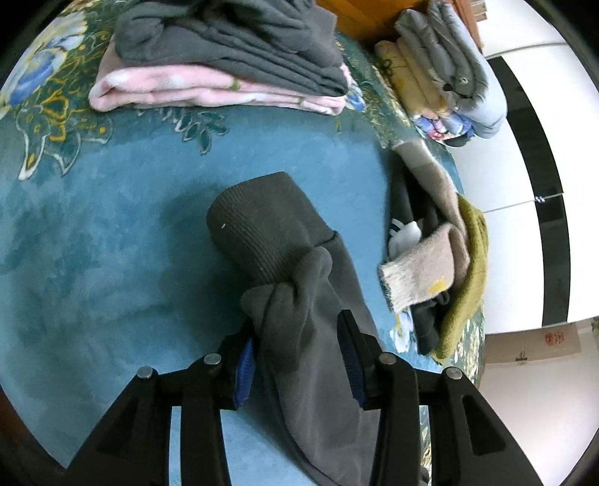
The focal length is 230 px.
**At which pixel can you see a ribbed cuff, and how far away, in centimetres?**
<258, 221>, 14 cm

**Does the photo show an olive knit? (yes/no)**
yes

